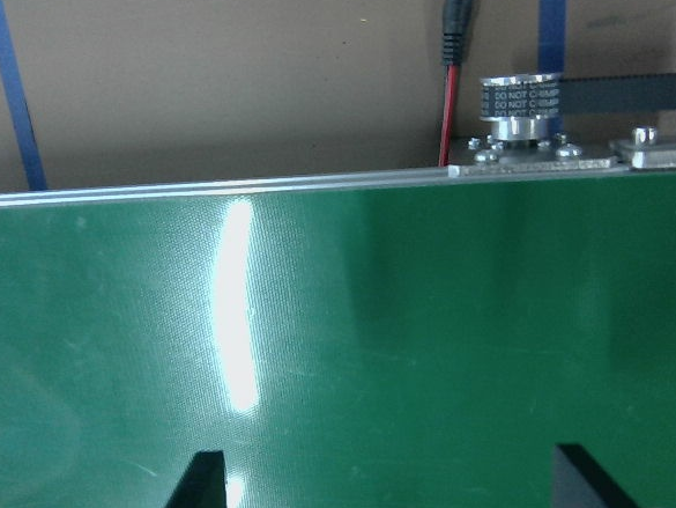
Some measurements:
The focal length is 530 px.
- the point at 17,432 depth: 23.0 cm.
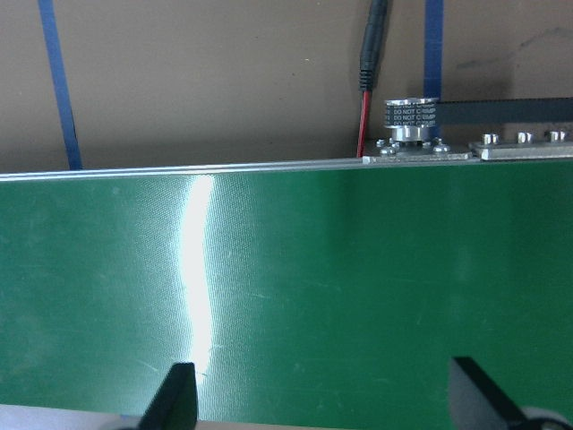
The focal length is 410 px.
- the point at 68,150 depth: 29.1 cm.
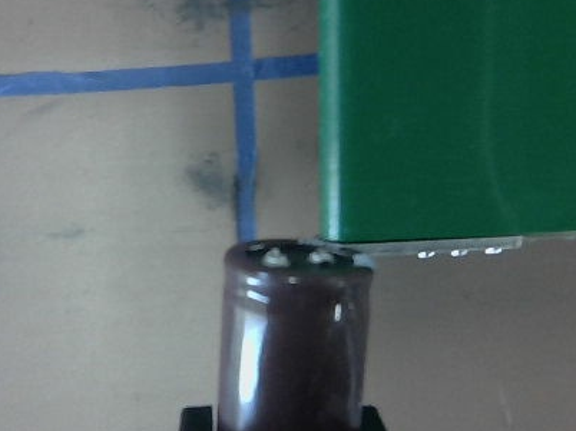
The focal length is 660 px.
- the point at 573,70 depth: 26.7 cm.
